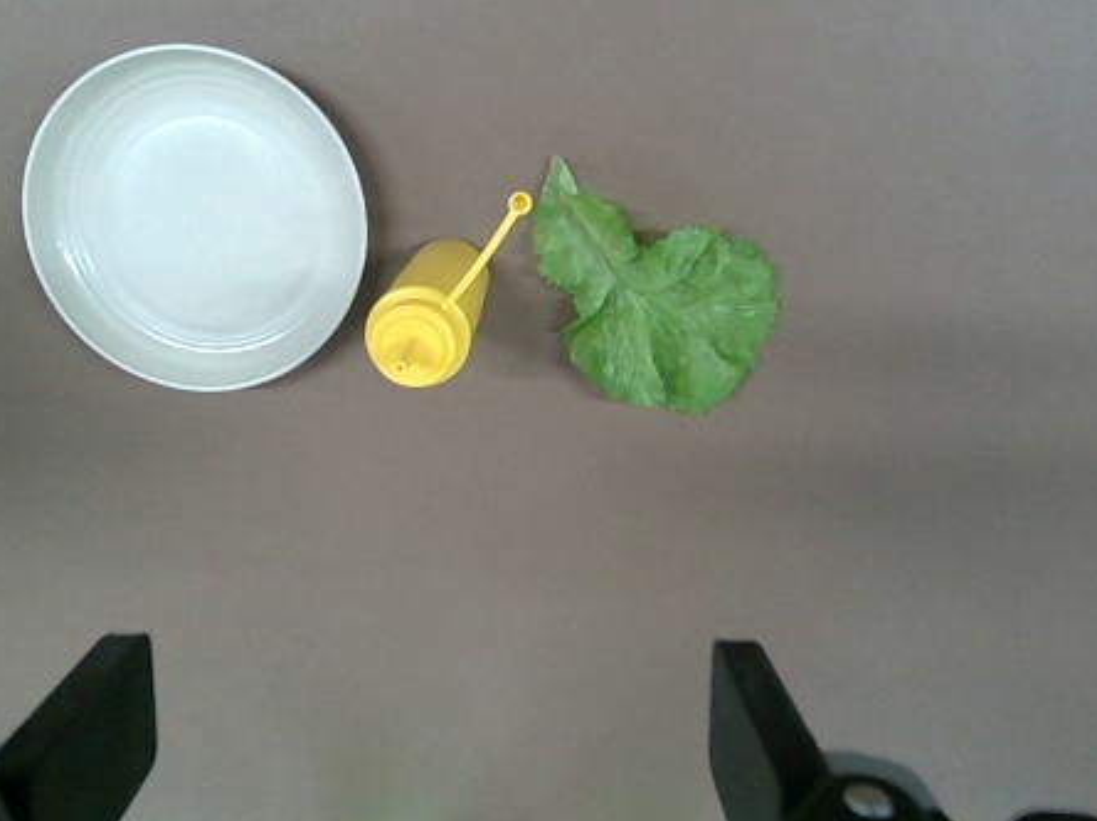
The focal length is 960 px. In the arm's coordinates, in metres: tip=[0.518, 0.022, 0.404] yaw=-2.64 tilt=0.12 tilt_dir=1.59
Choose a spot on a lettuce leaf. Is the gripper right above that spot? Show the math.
Lettuce leaf: pixel (676, 314)
Going straight down, the gripper lands at: (515, 268)
Offset right in the image ≈ 0.092 m
Offset up in the image ≈ -0.024 m
Image right, in the arm's axes = (cos(yaw), sin(yaw)) = (cos(-2.64), sin(-2.64)) = (-0.877, -0.481)
Image up, in the arm's axes = (-sin(yaw), cos(yaw)) = (0.481, -0.877)
Move = offset right * image right + offset up * image up = 0.092 * (-0.877, -0.481) + (-0.024) * (0.481, -0.877) = (-0.092, -0.023) m
Goal = tip + move = (0.518, 0.022) + (-0.092, -0.023) = (0.426, -0.001) m
Length of the move = sqrt((-0.092)^2 + (-0.023)^2) = 0.095 m
Lined up (within 0.02 m)? 0.095 >= 0.02, so no
